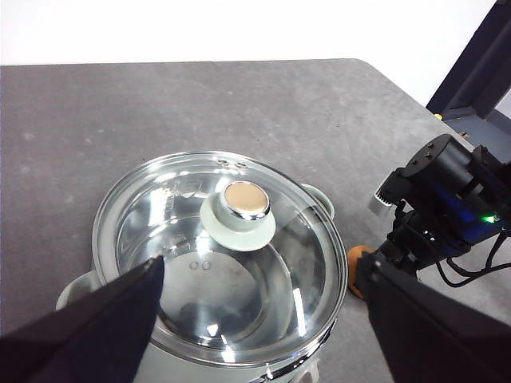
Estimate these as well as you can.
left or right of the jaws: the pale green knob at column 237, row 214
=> left
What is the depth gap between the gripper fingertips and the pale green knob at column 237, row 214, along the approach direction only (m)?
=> roughly 0.159 m
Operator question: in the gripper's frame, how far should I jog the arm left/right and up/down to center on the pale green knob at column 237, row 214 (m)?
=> left by 0.020 m, then down by 0.050 m
